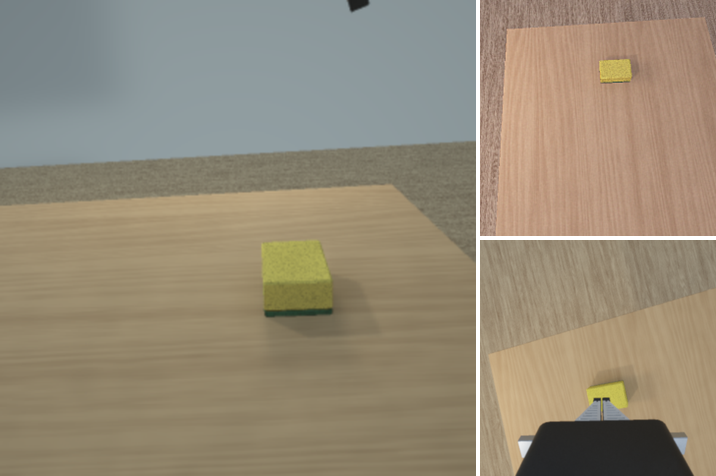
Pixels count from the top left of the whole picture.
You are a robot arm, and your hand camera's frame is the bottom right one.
Camera-to-sponge located at (610, 392) range? Answer: 395 mm
which of the spot at (555, 272) and the spot at (503, 380) does the camera see from farther away Answer: The spot at (555, 272)
I need the actual distance from the spot at (603, 267) to the sponge located at (610, 392), not the on-screen one. Answer: 1192 mm
